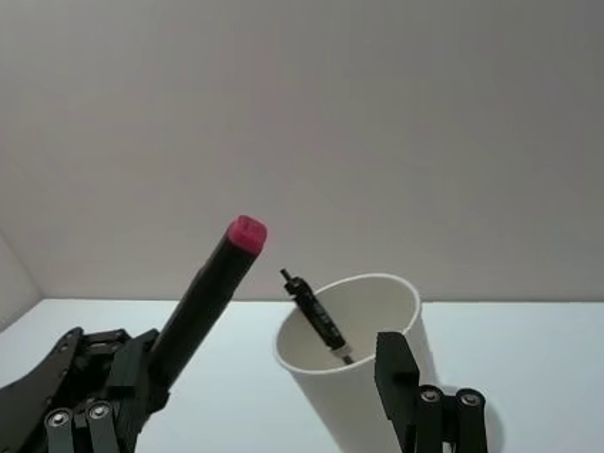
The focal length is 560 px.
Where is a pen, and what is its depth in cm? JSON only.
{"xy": [208, 284], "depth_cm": 19.4}
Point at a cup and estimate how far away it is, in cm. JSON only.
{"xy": [362, 381], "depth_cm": 28.0}
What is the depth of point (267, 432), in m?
0.446
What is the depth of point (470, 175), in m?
0.406
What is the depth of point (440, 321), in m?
0.474
